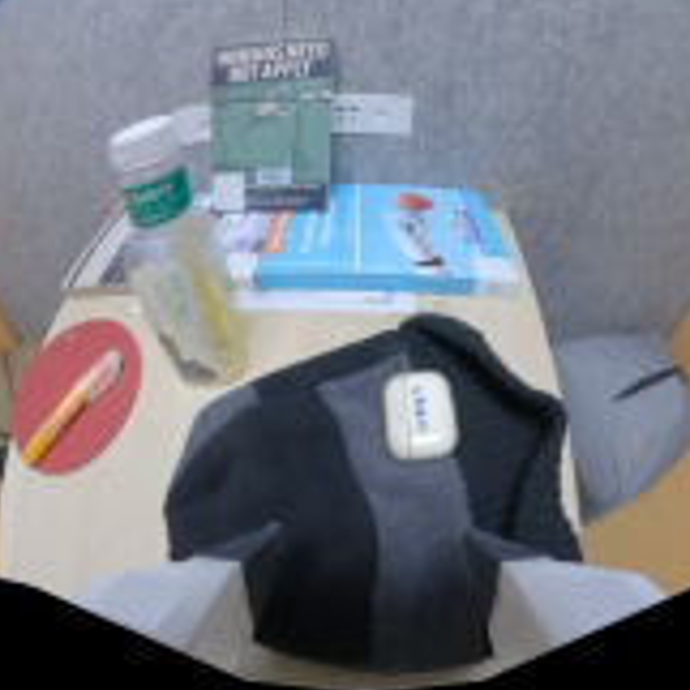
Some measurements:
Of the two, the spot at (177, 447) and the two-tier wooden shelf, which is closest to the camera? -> no two-tier wooden shelf in view
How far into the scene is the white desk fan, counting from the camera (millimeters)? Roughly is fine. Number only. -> not in the image
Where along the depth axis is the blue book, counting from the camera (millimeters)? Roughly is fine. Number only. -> 376
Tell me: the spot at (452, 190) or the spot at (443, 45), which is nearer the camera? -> spot at (443, 45)
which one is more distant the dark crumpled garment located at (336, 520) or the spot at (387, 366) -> spot at (387, 366)
